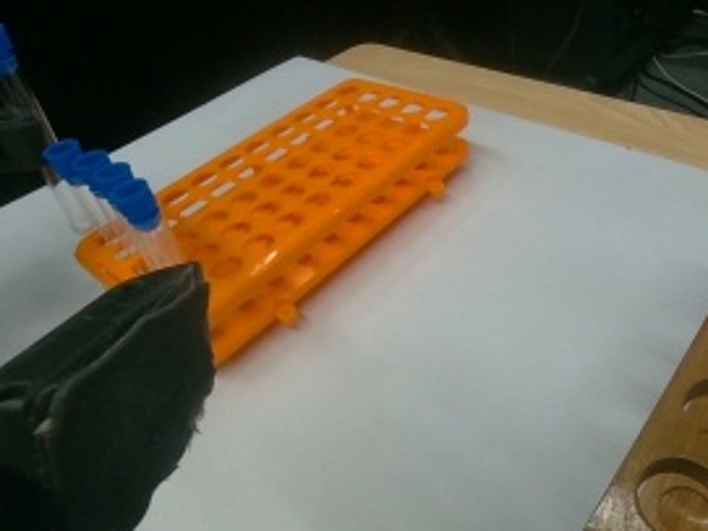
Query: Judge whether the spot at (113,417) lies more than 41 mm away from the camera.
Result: Yes.
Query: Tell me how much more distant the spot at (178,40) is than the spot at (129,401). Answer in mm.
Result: About 1056 mm.
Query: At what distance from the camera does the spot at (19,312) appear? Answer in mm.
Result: About 406 mm.
